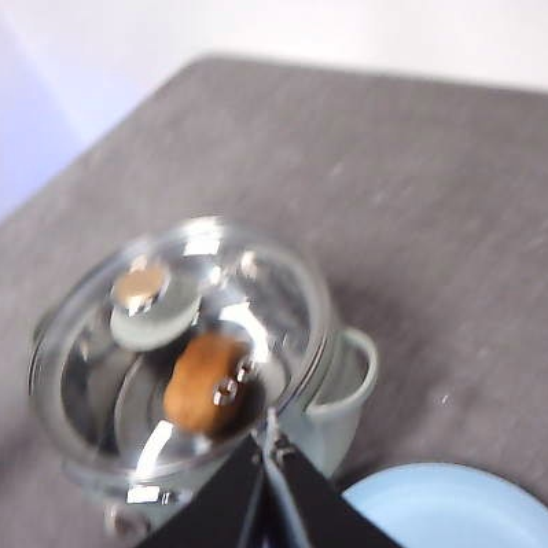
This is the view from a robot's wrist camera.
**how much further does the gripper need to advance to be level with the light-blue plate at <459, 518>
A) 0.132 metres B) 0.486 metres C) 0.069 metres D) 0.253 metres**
D

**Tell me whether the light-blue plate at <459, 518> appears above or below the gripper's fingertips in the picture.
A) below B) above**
A

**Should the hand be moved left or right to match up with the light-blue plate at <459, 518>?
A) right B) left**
A

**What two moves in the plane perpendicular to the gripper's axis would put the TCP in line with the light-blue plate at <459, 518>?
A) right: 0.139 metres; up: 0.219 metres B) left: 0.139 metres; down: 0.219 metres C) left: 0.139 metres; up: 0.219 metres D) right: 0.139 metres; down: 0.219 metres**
D

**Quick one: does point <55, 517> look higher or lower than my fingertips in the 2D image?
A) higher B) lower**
B

